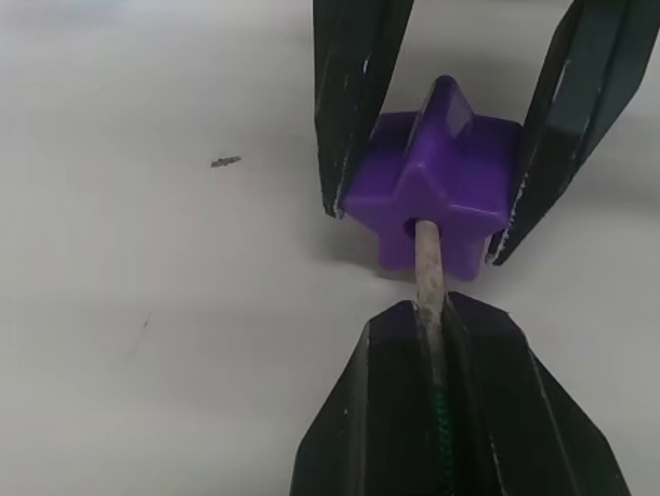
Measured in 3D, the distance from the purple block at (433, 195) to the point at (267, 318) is 1.8 inches.
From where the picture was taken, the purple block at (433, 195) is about 4.3 inches away.
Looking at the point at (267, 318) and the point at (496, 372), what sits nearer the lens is the point at (496, 372).
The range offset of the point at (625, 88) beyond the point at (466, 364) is 1.1 inches.
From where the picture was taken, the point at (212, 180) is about 6.0 inches away.
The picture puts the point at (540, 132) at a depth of 4.1 inches.
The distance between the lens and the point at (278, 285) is 5.3 inches.
